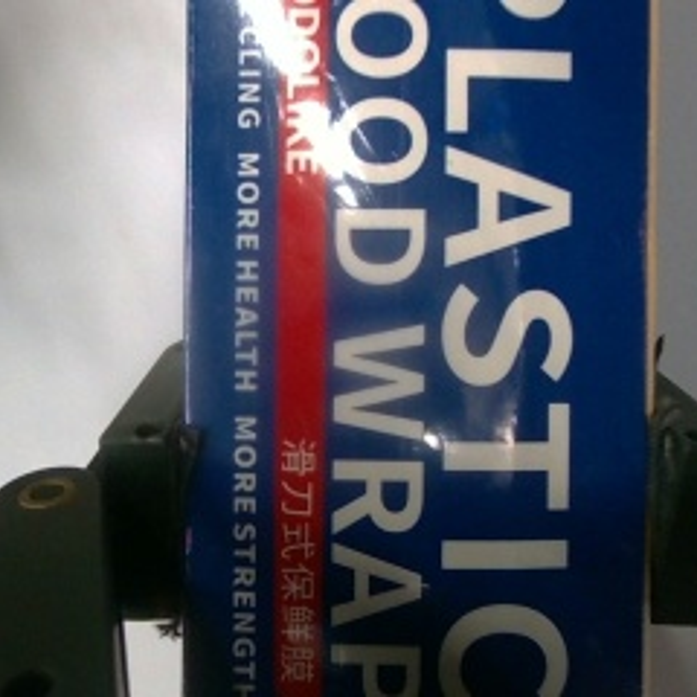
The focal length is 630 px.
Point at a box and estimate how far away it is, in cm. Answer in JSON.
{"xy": [419, 262], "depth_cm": 7.3}
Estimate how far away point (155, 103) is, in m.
0.18
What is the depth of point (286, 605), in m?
0.07
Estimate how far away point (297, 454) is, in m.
0.07
